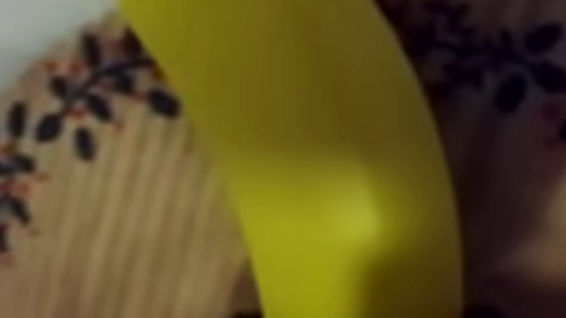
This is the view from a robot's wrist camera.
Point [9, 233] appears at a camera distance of one hundred ninety-eight millimetres.
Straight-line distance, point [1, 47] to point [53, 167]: thirty-nine millimetres.
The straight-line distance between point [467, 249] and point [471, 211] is nine millimetres.
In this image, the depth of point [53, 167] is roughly one hundred ninety-one millimetres.
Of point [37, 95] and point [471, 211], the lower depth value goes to point [471, 211].
